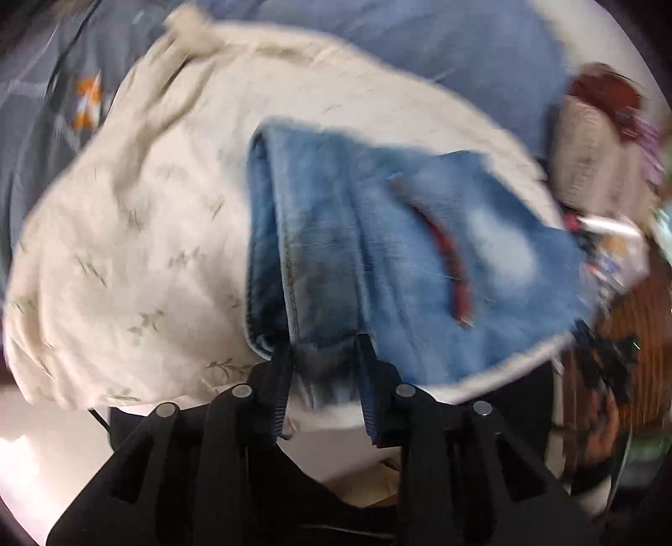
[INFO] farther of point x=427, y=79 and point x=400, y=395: point x=427, y=79
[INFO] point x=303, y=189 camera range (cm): 15.2
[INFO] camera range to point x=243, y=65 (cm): 25.9
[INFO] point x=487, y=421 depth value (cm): 5.6
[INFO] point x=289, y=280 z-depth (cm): 12.7
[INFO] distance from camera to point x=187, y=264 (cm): 14.5
